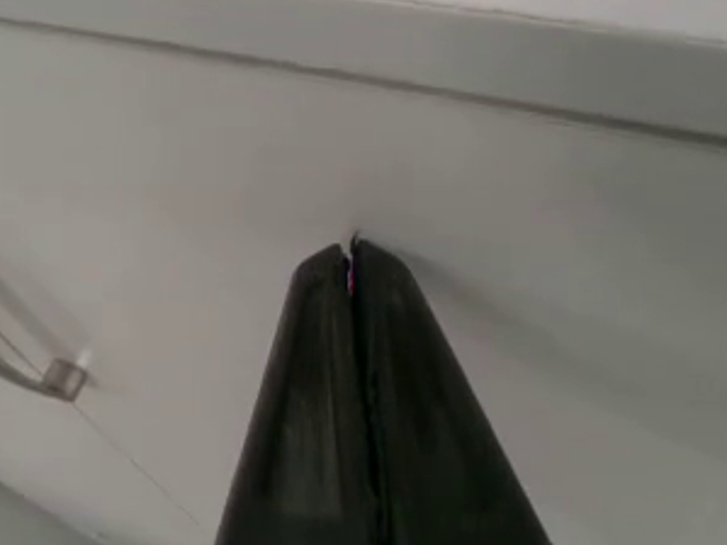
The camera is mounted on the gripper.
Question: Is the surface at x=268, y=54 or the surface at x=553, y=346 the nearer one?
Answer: the surface at x=268, y=54

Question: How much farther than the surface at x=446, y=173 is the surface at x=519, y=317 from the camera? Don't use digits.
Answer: two centimetres

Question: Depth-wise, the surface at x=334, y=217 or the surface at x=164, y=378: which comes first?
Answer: the surface at x=334, y=217

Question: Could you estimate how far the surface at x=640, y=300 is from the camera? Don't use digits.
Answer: eleven centimetres

